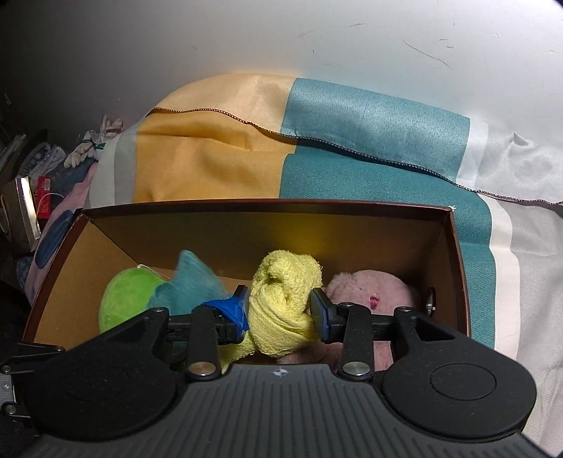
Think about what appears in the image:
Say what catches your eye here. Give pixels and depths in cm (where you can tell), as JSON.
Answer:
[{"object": "white wall", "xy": [282, 35], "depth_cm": 27.8}, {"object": "open brown cardboard box", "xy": [267, 206], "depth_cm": 16.1}, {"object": "green plush", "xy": [127, 296], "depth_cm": 18.5}, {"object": "teal mesh pouf", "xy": [192, 282]}, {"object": "pink plush", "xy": [373, 289], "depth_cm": 15.7}, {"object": "small gold box", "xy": [25, 208]}]

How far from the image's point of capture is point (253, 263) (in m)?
0.221

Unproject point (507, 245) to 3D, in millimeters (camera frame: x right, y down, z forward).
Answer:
(225, 17, 189)

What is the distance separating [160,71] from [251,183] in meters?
0.306

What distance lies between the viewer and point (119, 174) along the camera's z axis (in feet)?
1.123

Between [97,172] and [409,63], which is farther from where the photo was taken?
[97,172]

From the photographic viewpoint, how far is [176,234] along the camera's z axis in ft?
0.689

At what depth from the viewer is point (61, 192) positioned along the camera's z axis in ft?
1.630

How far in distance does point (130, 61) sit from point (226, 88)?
25.7 cm

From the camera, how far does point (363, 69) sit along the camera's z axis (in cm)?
28.0

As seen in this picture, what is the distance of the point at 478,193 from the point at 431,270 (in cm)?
17.1

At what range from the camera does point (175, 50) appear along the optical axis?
33.6 cm

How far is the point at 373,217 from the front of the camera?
14.6cm

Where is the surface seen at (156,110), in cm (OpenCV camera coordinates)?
(-19.2, -18.1, 34.0)

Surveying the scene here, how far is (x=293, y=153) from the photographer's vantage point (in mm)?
319

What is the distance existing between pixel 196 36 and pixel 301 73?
6.97 inches

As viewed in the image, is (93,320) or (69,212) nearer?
(93,320)
